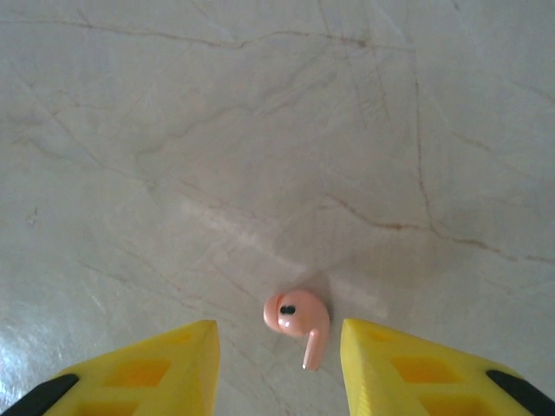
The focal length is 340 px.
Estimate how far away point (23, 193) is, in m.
0.155
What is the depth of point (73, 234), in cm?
15.2
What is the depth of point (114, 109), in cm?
12.7
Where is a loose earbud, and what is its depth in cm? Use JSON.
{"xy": [299, 320], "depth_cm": 11.8}
